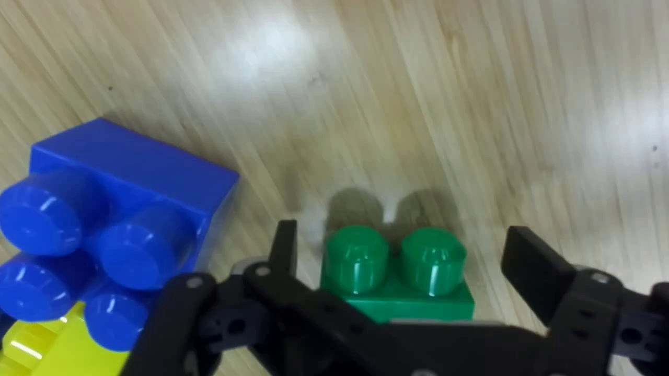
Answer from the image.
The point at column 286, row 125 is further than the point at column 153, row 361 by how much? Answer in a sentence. Depth difference is 0.077 m.
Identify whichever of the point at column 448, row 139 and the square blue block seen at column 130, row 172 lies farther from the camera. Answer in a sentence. The point at column 448, row 139 is the farther one.
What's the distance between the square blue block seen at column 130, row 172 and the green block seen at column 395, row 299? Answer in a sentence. I'd say 0.107 m.
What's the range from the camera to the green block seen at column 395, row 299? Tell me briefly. Maybe 0.148 m.
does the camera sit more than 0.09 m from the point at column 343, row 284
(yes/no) Yes
